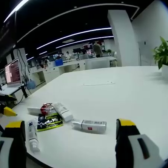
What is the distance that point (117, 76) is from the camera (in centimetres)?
69.5

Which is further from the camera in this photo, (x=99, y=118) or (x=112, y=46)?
(x=112, y=46)

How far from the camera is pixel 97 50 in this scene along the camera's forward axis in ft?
12.432

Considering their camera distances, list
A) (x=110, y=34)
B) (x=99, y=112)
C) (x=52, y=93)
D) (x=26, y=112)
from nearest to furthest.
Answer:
(x=99, y=112), (x=26, y=112), (x=52, y=93), (x=110, y=34)

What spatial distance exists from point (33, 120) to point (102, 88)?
0.458 meters

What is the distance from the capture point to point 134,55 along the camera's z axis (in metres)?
2.236

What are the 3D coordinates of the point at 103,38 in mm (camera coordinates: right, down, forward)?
(1508, -3268, 4910)

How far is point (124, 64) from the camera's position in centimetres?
241.8

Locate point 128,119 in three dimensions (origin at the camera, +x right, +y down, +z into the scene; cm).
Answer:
(17.7, 13.1, 24.8)

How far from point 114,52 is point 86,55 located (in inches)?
63.78

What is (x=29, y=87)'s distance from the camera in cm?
302.3

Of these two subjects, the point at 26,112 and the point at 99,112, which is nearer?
the point at 99,112

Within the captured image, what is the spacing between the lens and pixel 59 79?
3.240 feet

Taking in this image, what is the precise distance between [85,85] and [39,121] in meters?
0.433

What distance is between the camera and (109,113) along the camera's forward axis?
1.010 ft

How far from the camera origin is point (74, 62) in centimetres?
287.5

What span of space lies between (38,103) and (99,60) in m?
1.139
